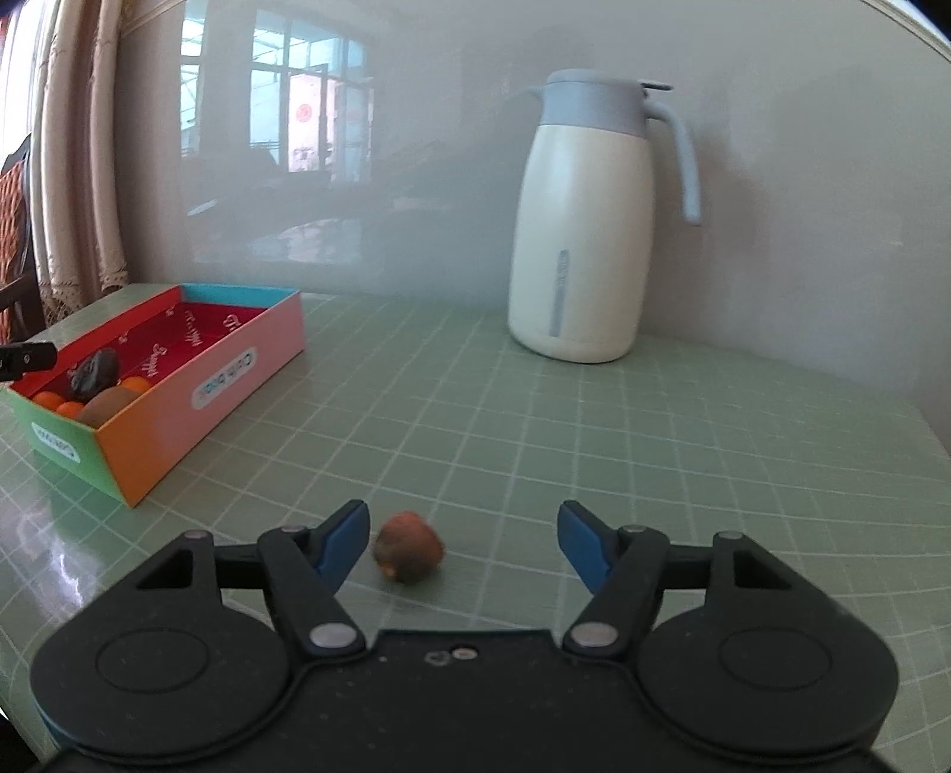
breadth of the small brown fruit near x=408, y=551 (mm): 28
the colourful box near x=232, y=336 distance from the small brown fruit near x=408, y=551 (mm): 213
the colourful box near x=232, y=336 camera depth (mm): 289
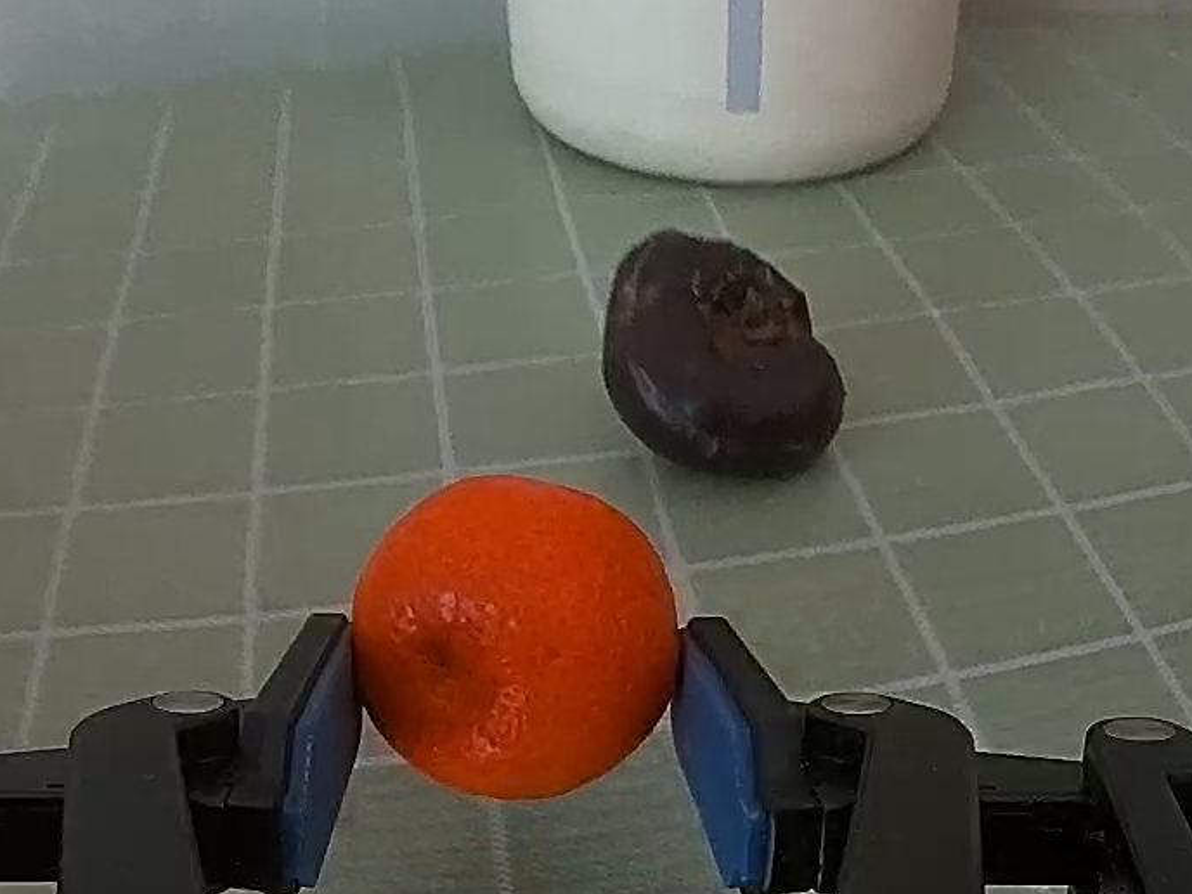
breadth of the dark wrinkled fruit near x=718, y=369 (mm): 46
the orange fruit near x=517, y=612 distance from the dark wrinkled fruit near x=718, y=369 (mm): 113
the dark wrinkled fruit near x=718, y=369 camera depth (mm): 232
